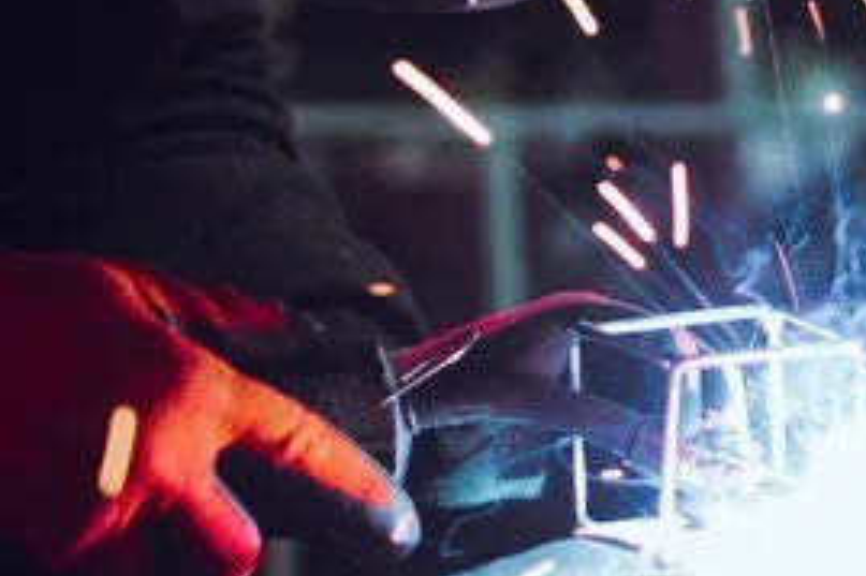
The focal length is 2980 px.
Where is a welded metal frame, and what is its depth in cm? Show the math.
Pixel: (703, 365)
Endpoints: (574, 477), (825, 329)
Span in the image = √((825 − 574)² + (477 − 329)²) = 291 px
Real span ≈ 12.2 cm
Depth = focal length × real span / span in the image = 2980 × 12.2 / 291 = 124.9 cm
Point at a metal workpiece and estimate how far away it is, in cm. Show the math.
Pixel: (725, 413)
Endpoints: (574, 464), (857, 342)
Span in the image = √((857 − 574)² + (464 − 342)²) = 308 px
Real span ≈ 13.2 cm
Depth = focal length × real span / span in the image = 2980 × 13.2 / 308 = 127.7 cm
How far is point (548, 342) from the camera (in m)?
1.229
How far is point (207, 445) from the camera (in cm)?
115.0
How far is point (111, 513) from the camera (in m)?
1.145
